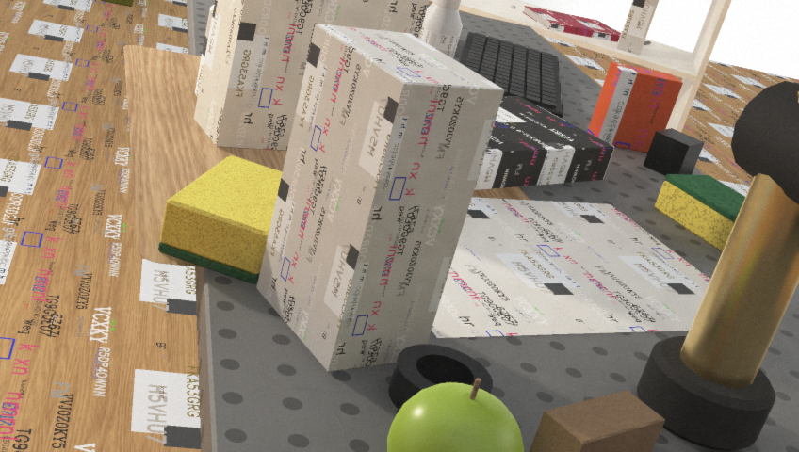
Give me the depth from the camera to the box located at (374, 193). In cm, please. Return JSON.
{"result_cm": 50.0}

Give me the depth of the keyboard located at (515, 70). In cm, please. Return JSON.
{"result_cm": 123.9}

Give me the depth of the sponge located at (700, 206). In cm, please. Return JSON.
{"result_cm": 89.2}

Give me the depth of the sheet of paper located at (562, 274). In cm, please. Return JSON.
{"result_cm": 74.2}

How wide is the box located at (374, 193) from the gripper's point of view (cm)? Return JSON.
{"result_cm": 11.0}

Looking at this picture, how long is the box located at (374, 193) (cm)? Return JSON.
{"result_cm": 18.9}

